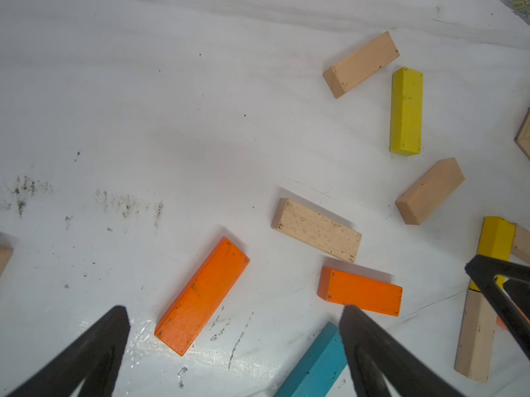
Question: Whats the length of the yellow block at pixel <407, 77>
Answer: 9.1 cm

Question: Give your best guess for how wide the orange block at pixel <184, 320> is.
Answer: 3.0 cm

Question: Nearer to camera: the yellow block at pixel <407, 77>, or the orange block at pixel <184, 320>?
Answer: the orange block

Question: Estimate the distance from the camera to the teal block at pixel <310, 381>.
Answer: 19.8 cm

